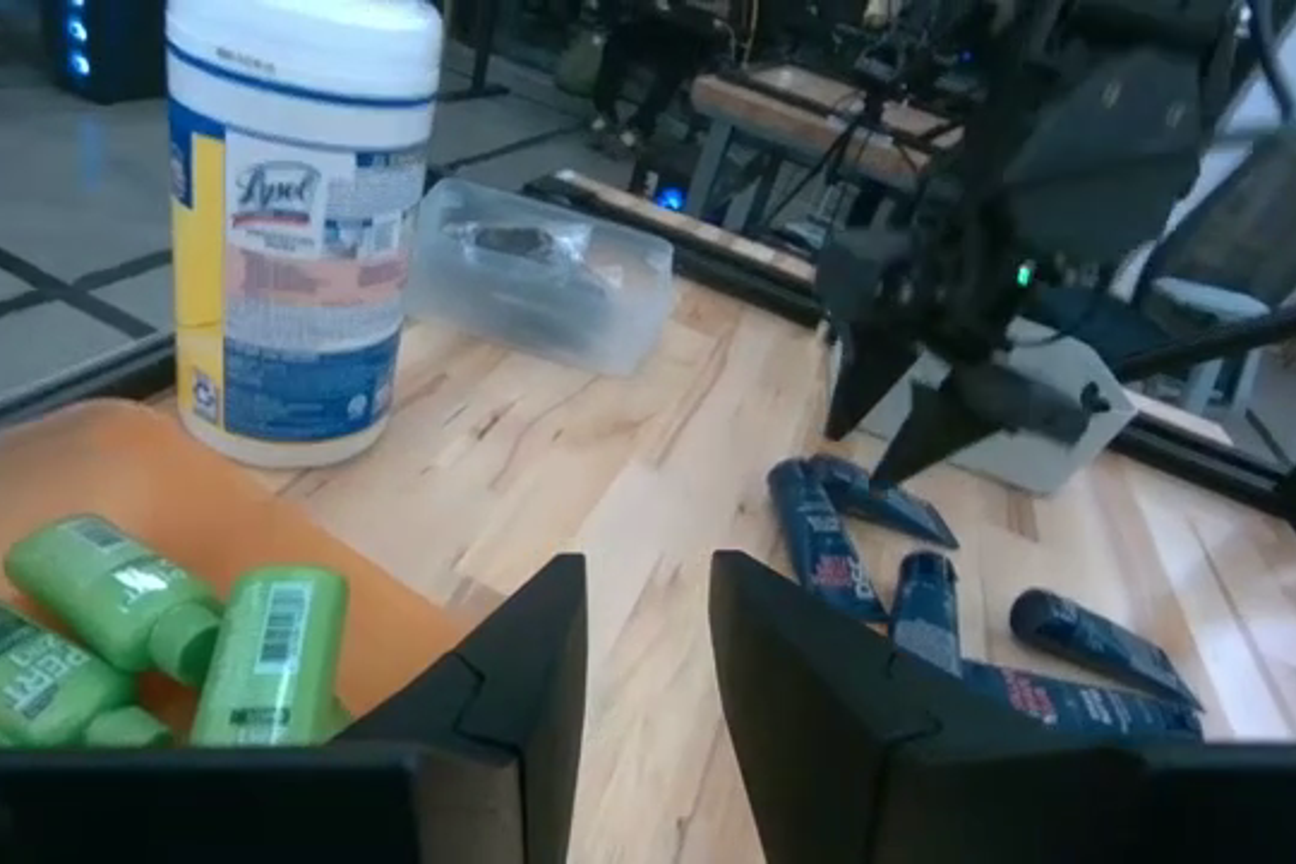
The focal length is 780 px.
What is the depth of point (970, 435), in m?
0.40
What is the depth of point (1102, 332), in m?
2.05
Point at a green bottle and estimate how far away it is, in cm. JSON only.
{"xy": [140, 610], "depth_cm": 25.5}
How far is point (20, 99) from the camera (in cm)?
307.5
